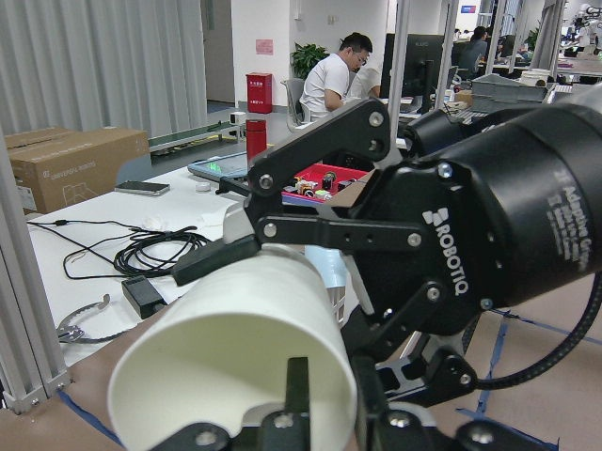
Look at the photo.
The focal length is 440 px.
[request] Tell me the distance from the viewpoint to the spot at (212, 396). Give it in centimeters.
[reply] about 15.3 centimeters
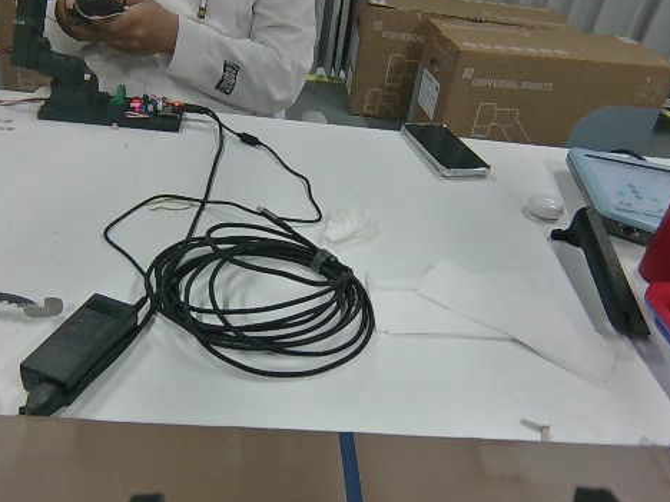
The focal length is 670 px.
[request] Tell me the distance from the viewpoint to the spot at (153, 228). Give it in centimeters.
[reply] about 75.8 centimeters
